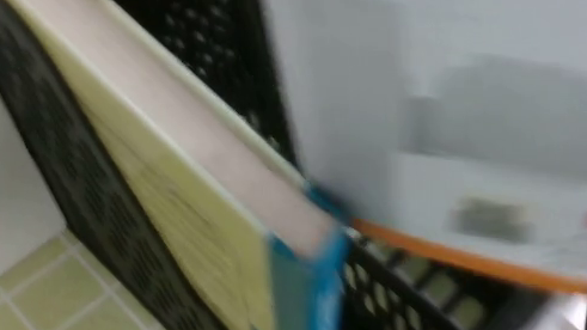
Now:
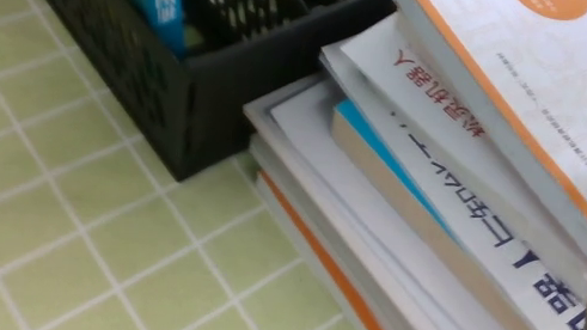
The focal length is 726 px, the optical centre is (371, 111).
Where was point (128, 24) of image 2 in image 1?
out of view
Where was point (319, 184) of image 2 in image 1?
out of view
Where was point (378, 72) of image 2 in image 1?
out of view
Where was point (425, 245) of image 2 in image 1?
out of view
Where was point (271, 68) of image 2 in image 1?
out of view
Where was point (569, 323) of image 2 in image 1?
out of view
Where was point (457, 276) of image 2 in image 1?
out of view
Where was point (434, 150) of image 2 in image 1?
out of view
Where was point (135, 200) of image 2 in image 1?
out of view
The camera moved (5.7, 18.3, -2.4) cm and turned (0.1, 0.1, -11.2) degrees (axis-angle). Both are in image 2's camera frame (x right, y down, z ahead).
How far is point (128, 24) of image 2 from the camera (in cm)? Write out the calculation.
In image 1: out of view, so can't triangulate
Estimated depth ≈ 39.4 cm
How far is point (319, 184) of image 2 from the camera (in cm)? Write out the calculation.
In image 1: out of view, so can't triangulate
Estimated depth ≈ 39.6 cm
